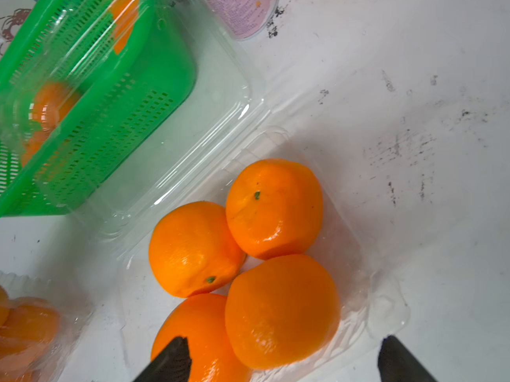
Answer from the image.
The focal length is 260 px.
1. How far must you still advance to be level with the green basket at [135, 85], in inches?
9.1 in
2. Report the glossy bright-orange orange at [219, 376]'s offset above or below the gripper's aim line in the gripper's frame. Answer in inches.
Down by 3.4 in
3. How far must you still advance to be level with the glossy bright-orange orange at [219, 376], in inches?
1.7 in
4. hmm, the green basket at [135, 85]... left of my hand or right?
Left
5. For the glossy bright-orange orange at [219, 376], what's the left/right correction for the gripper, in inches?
Left by 1.7 in
